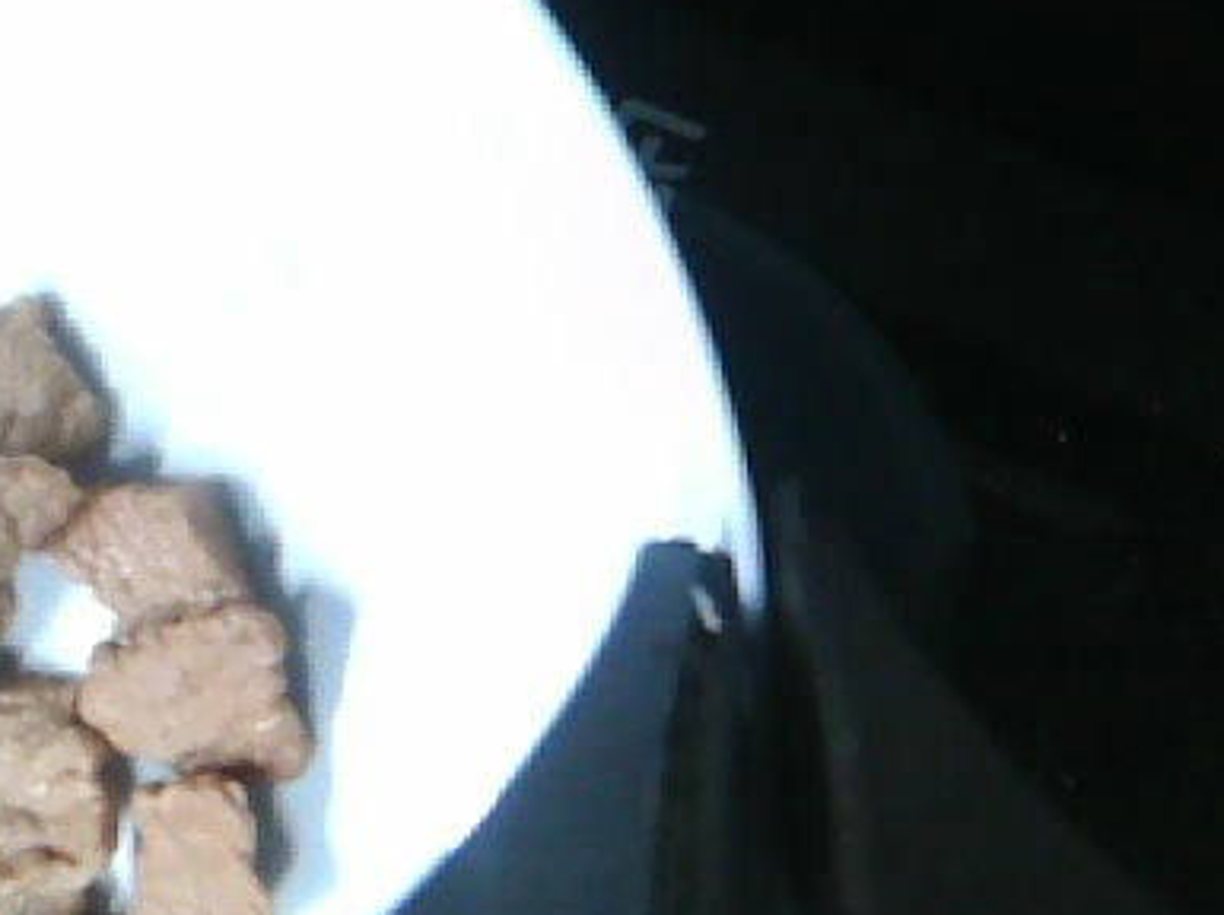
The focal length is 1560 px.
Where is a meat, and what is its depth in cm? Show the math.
Position in the image: (192, 694)
Opposite edges: (81, 691), (284, 691)
Apparent size = 284 - 81 = 203 px
Real size ≈ 2.0 cm
Distance from the camera = focal length · real size / apparent size = 1560 · 2.0 / 203 = 15.4 cm
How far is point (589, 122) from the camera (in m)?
0.12
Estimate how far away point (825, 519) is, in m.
0.20
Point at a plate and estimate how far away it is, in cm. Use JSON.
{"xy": [100, 11], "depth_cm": 14.9}
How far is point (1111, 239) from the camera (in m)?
0.20
